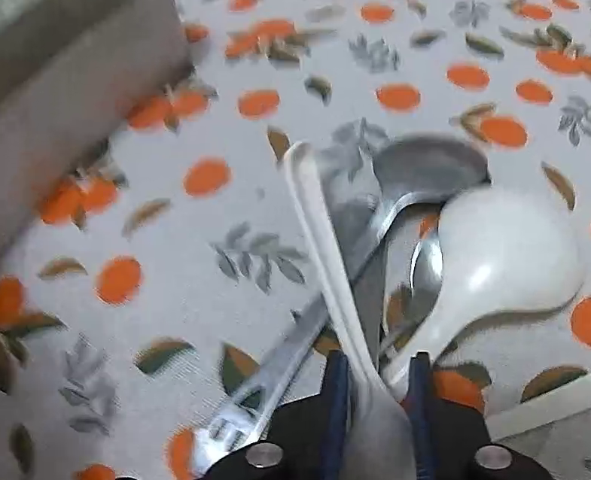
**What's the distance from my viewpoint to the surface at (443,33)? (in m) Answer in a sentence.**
In this image, the depth of the surface at (443,33) is roughly 0.236 metres.

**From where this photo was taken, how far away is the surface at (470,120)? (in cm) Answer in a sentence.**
The surface at (470,120) lies at roughly 19.4 centimetres from the camera.

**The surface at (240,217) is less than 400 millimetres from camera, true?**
yes

